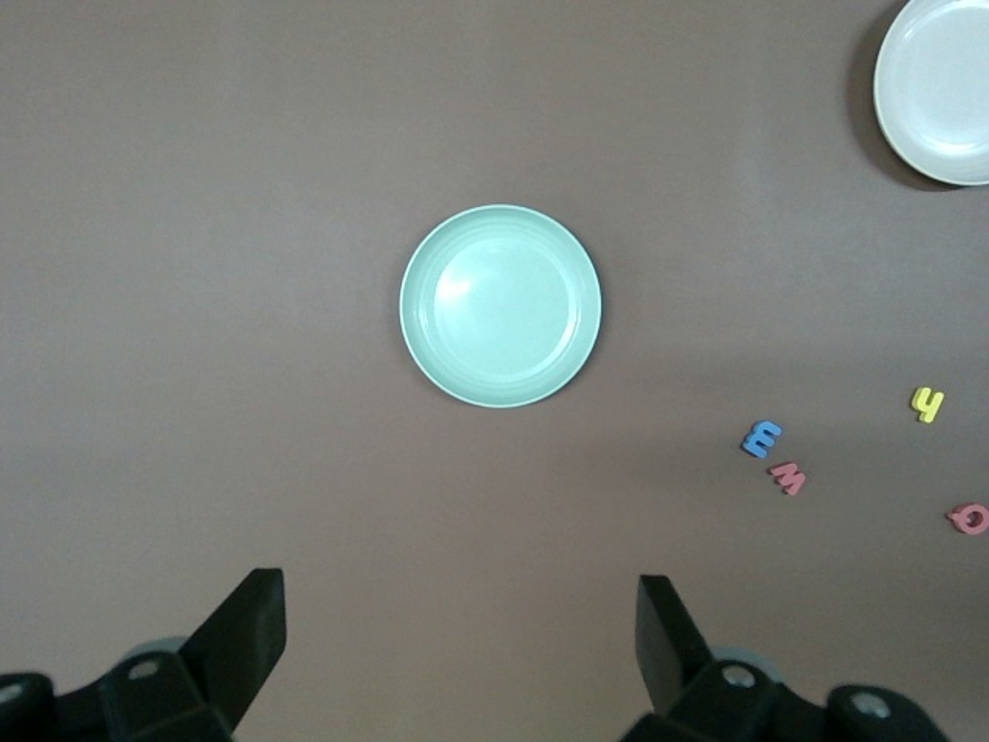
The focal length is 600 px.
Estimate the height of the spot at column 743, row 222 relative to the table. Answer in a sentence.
It's 0 millimeters up.
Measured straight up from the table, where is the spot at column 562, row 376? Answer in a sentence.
Its height is 22 millimeters.
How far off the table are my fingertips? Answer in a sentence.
The drop is 467 millimeters.
